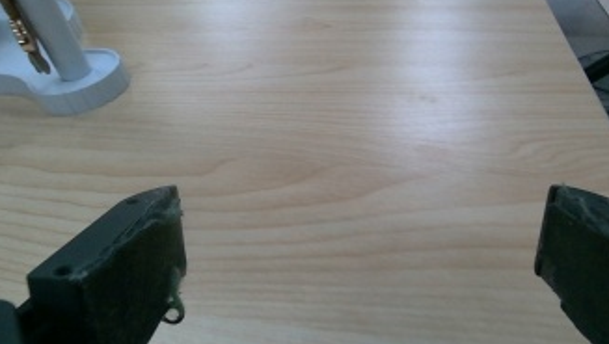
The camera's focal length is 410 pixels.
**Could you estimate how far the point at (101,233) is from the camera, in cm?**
7.3 centimeters

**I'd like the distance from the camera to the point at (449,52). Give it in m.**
0.274 meters

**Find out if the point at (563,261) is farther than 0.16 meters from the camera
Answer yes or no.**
No

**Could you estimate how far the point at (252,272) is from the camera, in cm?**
16.5 centimeters

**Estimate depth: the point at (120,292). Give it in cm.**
6.9 centimeters

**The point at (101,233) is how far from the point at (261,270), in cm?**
9.8 centimeters

